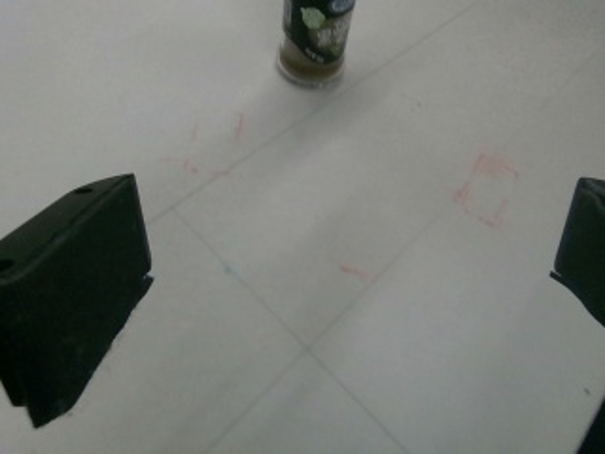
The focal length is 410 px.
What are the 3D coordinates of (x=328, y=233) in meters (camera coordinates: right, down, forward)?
(0.013, 0.003, 0.199)

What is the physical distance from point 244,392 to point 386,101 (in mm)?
180

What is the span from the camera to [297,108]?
236mm

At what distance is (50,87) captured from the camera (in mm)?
226

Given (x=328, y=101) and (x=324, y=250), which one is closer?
(x=324, y=250)

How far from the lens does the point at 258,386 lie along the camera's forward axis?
16.2 centimetres

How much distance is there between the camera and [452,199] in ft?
0.707

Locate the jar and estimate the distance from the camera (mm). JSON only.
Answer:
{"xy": [318, 38], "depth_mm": 217}

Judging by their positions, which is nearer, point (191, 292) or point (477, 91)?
point (191, 292)

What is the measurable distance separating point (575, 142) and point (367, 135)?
0.443ft

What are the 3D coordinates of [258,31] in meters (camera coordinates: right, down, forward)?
(-0.028, -0.126, 0.265)

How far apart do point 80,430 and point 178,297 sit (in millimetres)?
57

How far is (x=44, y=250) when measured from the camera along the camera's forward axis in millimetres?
63

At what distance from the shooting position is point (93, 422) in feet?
0.498

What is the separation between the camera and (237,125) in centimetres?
22.6

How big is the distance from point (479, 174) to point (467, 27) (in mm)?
134

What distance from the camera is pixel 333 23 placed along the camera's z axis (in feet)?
0.696

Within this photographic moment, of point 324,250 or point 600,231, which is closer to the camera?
point 600,231
